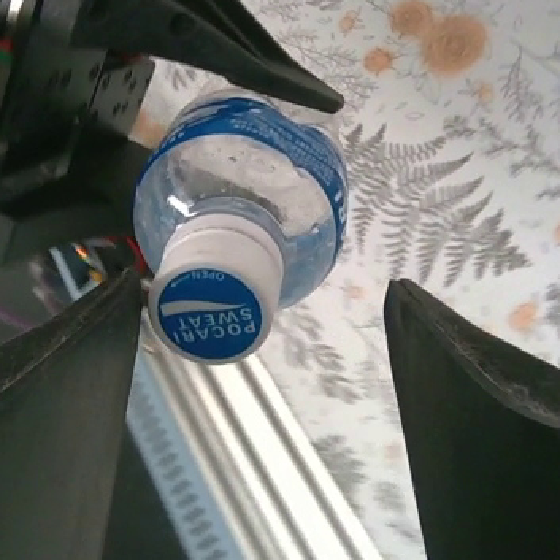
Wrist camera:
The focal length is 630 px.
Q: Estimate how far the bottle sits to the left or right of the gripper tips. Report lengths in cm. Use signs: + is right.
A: -0.6
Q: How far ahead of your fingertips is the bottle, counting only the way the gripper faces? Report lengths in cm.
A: 2.0
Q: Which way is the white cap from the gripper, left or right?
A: left
